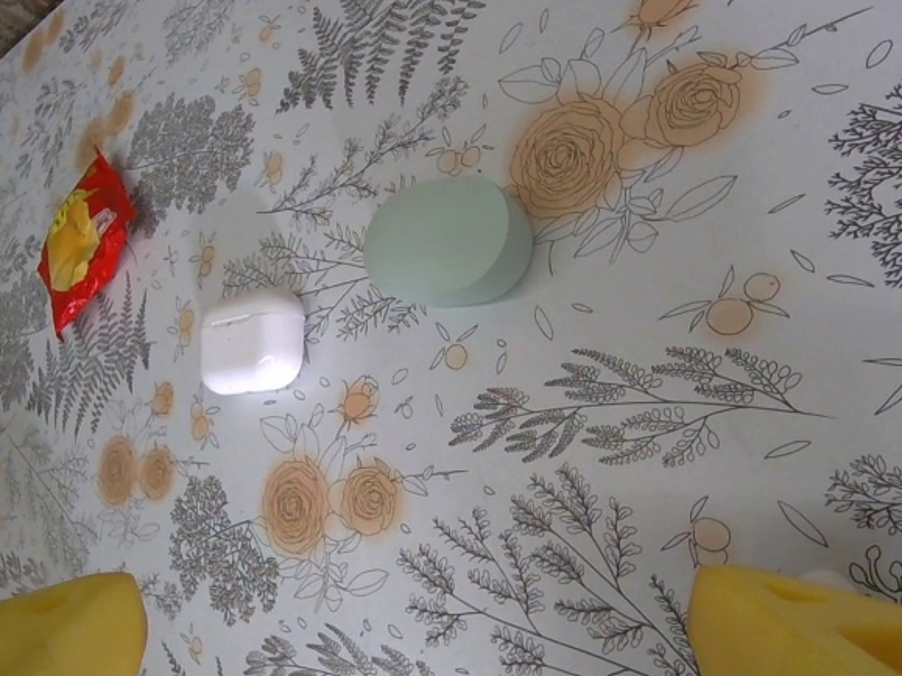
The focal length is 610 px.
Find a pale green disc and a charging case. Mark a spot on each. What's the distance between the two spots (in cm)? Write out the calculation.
Pale green disc: at (451, 243), depth: about 19.9 cm
Charging case: at (253, 343), depth: about 25.7 cm
Offset across the image: about 8.5 cm
Depth offset = 25.7 - 19.9 = 5.8 cm
Total distance = sqrt(offset across the image^2 + depth offset^2) = sqrt(8.5^2 + 5.8^2) = 10.3 cm
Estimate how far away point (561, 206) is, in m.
0.204
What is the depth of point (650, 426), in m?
0.178
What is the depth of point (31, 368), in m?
0.433
